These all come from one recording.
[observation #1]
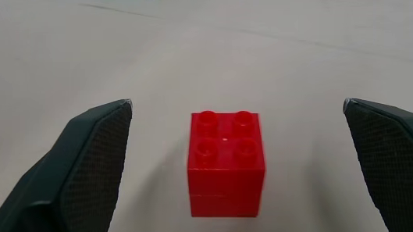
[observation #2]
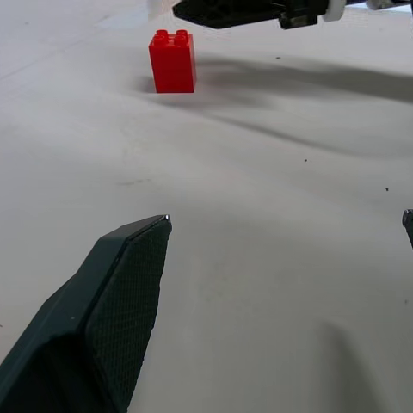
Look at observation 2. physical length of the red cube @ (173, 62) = 4.6 centimetres.
